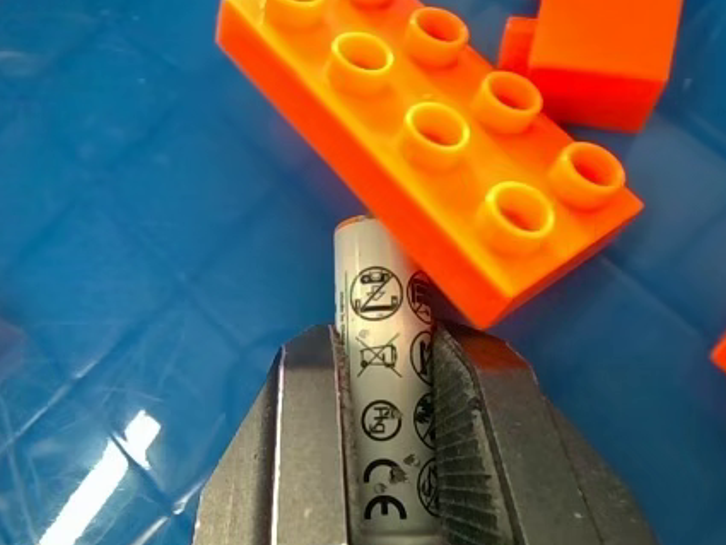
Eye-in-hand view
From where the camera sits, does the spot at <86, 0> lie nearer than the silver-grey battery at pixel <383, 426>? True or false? false
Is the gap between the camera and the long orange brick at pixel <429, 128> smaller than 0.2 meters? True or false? true
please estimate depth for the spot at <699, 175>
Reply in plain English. The spot at <699, 175> sits about 0.113 meters away.
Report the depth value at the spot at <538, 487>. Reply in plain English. Around 0.065 meters.
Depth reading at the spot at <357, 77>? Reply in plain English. 0.096 meters from the camera.
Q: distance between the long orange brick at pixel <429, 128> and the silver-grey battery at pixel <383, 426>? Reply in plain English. roughly 0.042 meters
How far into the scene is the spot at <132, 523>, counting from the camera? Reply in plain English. 0.102 meters from the camera.
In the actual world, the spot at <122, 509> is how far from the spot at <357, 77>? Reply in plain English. Straight line: 0.076 meters.
